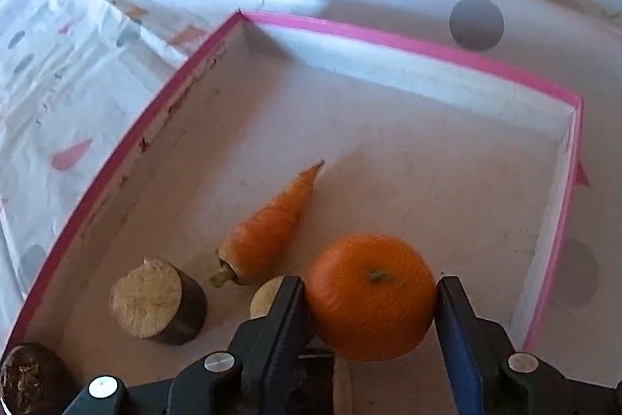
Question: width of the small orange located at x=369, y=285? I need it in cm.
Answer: 3.7 centimetres.

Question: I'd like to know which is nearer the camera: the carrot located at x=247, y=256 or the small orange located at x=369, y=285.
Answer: The small orange.

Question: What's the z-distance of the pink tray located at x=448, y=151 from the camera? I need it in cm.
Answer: 17.4 centimetres.

